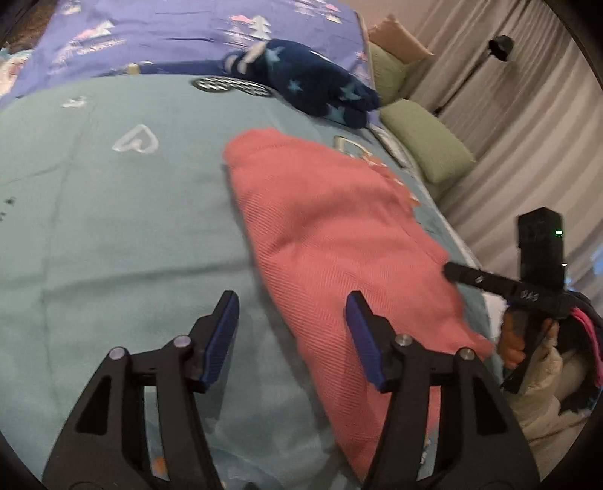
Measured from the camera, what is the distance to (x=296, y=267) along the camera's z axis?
13.4 centimetres

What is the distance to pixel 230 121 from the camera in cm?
24.2

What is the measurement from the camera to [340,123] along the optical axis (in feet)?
1.303

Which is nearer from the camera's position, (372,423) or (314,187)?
(372,423)

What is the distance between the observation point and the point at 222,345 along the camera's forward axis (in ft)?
0.282

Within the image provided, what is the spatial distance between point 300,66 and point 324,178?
0.846 ft

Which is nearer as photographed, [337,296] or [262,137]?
[337,296]

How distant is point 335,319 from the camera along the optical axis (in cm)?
11.3

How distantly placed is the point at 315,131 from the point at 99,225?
11.60 inches

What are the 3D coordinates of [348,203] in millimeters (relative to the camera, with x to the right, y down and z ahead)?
(46, -28, 180)

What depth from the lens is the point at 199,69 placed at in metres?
0.431

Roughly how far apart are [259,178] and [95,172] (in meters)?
0.137

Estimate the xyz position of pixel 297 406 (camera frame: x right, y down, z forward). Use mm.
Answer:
(3, 90, 102)

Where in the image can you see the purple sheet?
(169,34)

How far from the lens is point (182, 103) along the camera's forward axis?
0.233 meters

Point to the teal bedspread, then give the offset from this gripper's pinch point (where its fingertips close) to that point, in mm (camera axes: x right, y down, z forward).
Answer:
(112, 225), offset (-115, -43, -13)

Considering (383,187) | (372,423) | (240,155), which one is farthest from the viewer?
(383,187)

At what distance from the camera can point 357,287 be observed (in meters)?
0.134

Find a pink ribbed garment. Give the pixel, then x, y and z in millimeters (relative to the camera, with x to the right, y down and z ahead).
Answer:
(339, 234), at (34, -3, 161)

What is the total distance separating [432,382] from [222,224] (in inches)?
5.79
